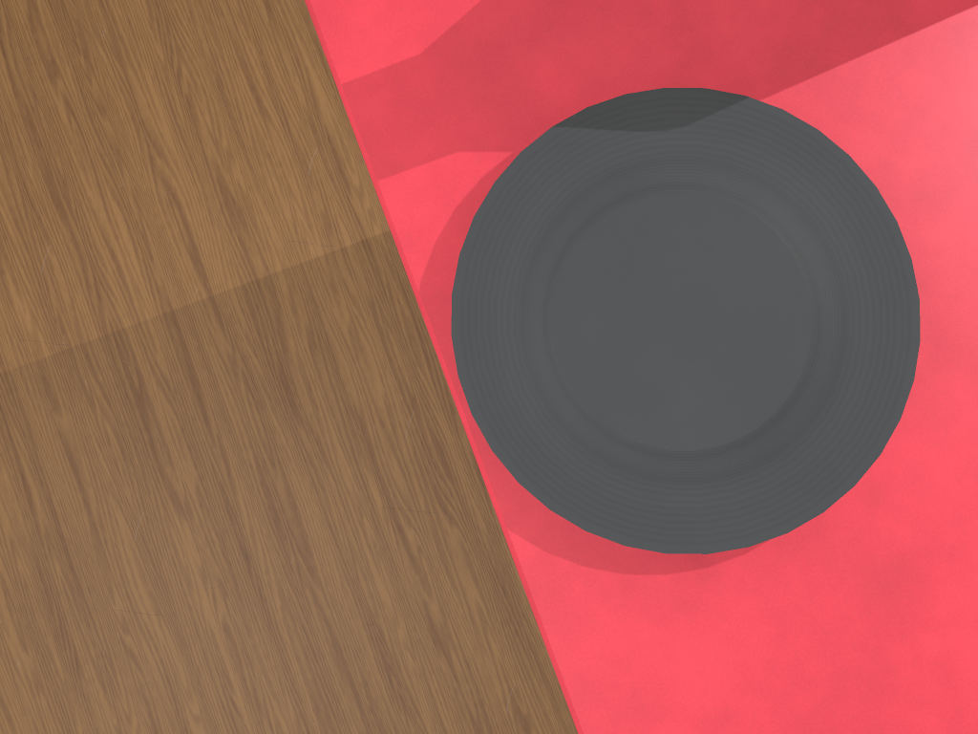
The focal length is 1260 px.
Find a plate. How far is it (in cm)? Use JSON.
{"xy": [686, 320], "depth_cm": 49.6}
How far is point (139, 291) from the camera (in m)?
1.330
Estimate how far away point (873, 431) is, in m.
0.483
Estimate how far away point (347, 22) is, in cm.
51.0
